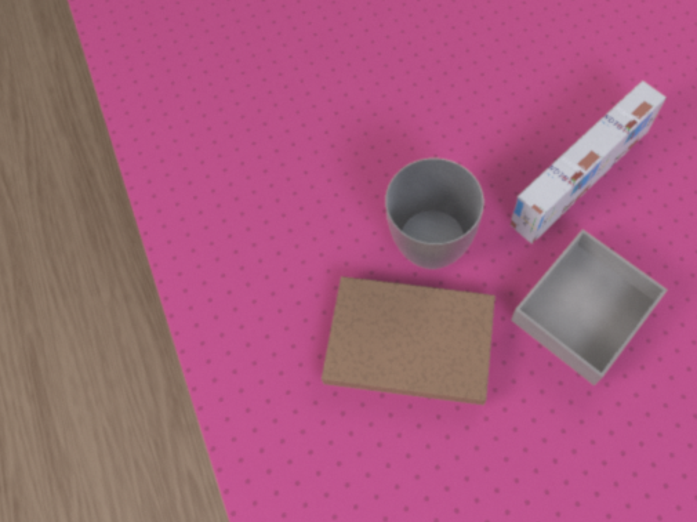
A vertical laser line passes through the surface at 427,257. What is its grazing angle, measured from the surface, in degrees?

6

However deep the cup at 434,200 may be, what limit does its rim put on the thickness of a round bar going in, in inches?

3.1

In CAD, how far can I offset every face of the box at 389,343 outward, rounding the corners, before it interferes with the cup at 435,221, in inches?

0.7

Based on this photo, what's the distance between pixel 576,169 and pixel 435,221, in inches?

5.3

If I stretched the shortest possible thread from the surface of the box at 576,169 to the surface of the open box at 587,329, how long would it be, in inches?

1.1

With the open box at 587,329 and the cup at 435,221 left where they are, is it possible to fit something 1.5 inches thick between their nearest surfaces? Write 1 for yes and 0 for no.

1

